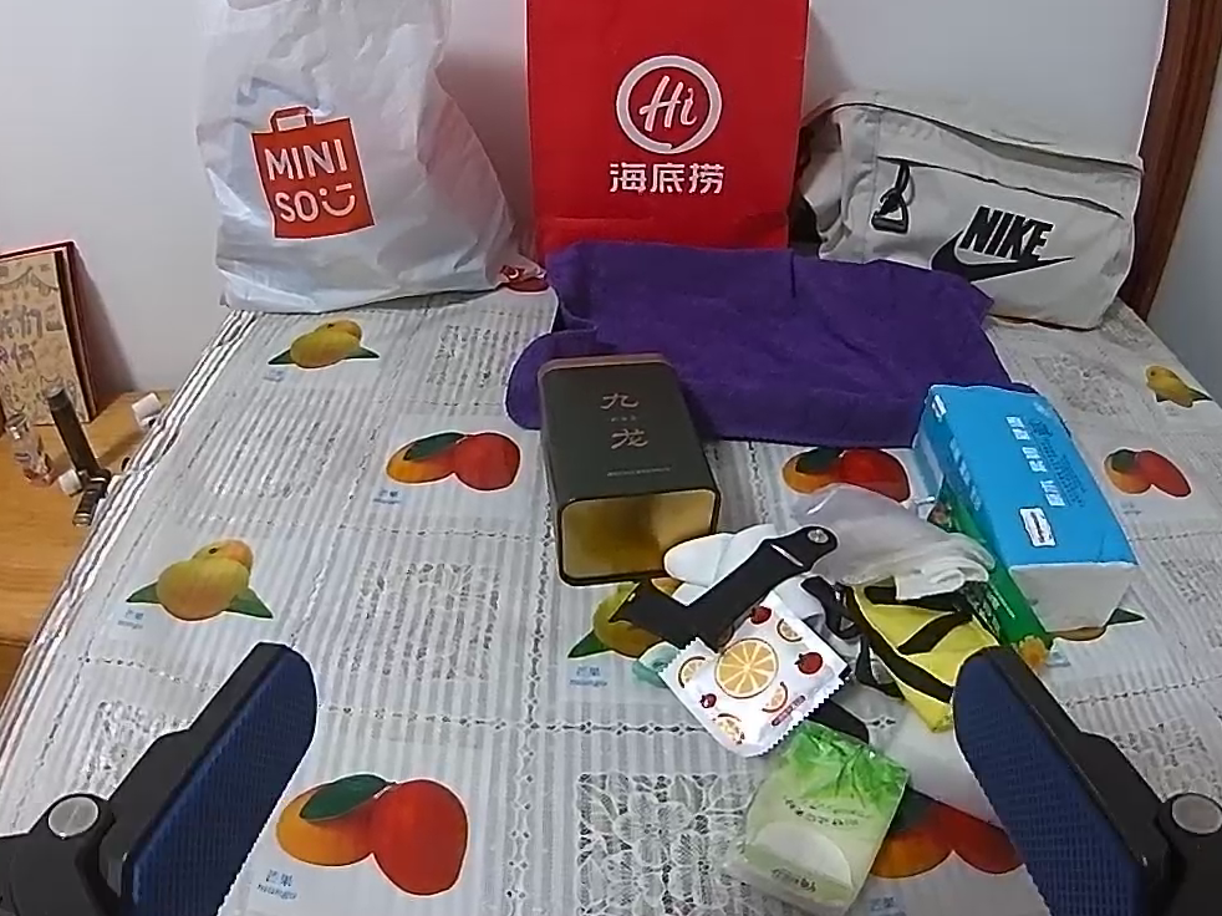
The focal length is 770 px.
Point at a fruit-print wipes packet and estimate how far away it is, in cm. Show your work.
Location: (763, 683)
Endpoints: (700, 722), (808, 623)
Size in the image = sqrt((808 - 700)**2 + (722 - 623)**2) = 147 px
True size ~ 6.5 cm
Distance = focal length * true size / size in the image = 770 * 6.5 / 147 = 34.0 cm
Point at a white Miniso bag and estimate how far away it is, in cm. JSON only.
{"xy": [355, 188], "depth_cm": 51.4}
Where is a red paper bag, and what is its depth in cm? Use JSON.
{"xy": [660, 70], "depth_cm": 56.4}
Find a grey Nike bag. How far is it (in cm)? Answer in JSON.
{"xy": [936, 183], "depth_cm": 61.2}
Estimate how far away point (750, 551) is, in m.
0.36
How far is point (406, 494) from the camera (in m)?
0.44
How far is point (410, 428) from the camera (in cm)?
49.0
